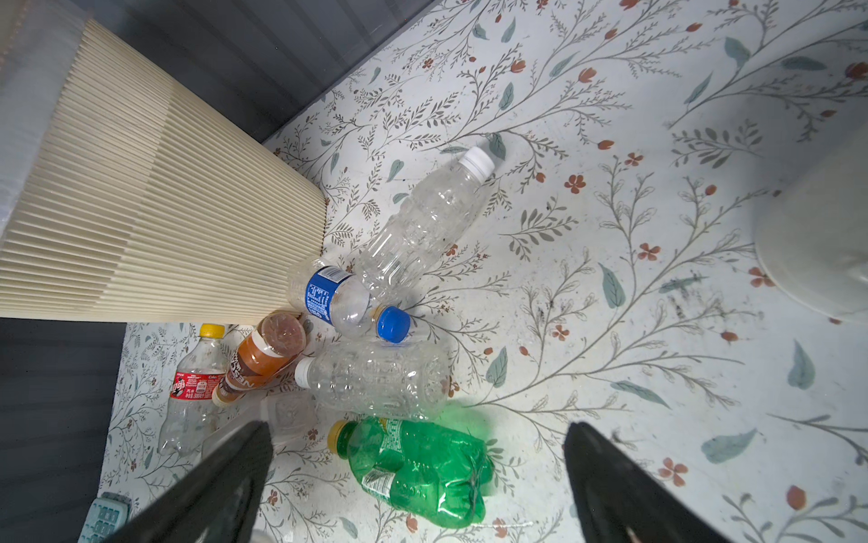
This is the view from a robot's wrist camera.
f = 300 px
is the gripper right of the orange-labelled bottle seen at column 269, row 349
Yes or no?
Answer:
yes
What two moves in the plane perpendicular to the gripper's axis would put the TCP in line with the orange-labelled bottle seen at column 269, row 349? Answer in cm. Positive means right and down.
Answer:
(-16, 14)
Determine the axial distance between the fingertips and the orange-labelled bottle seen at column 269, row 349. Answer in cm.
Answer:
20
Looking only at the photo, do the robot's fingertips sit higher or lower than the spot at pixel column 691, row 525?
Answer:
higher
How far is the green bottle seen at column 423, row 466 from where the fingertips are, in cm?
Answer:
17
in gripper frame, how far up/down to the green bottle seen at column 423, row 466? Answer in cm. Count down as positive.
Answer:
15
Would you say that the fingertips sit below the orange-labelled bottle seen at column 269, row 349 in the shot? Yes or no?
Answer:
yes
